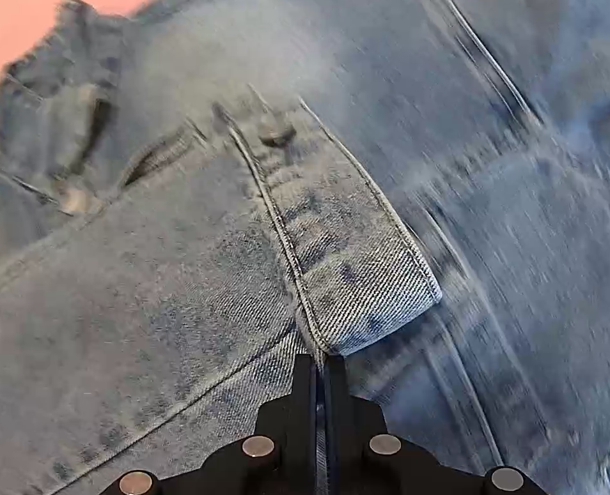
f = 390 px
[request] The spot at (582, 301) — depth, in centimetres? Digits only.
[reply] 14.8
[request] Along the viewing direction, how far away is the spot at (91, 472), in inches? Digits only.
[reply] 6.7
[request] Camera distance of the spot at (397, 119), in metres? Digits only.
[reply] 0.183
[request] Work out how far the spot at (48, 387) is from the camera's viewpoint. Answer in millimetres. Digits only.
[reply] 194
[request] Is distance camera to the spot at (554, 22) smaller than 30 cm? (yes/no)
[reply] Yes.
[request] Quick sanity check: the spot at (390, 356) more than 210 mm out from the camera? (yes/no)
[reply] No.
